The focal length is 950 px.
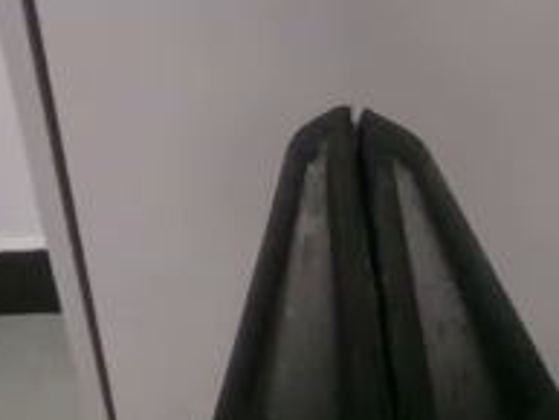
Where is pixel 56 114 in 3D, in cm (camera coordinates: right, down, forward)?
(-7.9, -3.4, 33.6)

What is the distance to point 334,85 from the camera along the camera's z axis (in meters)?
0.339

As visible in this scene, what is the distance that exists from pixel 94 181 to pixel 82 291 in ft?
0.213

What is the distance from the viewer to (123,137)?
1.136 feet

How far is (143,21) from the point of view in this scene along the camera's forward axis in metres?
0.313

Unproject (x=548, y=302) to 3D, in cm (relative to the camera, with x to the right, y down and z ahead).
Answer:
(12.4, 4.2, 44.1)

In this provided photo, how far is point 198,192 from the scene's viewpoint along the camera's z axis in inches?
14.55

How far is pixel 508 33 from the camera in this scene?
1.088 ft

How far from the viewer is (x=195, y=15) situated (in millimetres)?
313

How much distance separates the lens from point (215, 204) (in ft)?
1.232

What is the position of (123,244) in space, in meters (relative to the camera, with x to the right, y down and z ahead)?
(-0.063, 0.013, 0.386)

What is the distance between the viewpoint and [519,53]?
1.110 feet

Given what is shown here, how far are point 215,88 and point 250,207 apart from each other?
0.198 ft

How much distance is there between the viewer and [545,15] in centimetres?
32.8
